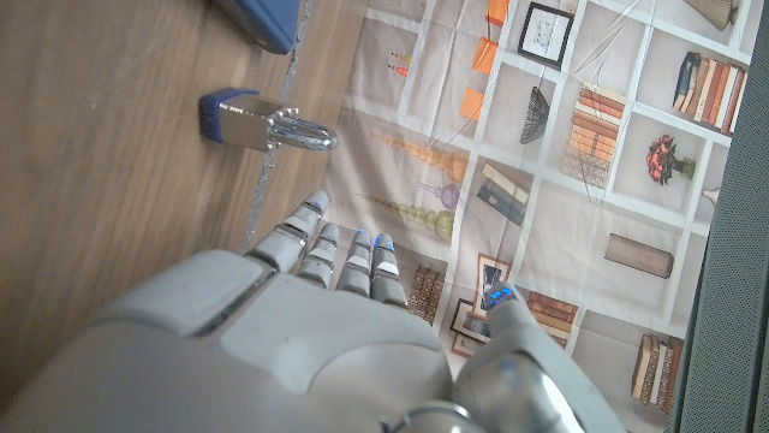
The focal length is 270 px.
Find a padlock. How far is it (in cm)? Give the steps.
Pixel: (261, 124)
Opposite edges: (261, 151), (271, 101)
Apparent size = sqrt((271 - 261)^2 + (151 - 101)^2) = 51 px
Real size ≈ 3.1 cm
Distance = focal length * real size / apparent size = 270 * 3.1 / 51 = 16.4 cm
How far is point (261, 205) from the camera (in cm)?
27.2
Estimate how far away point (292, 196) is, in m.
0.36
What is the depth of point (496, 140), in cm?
54.3
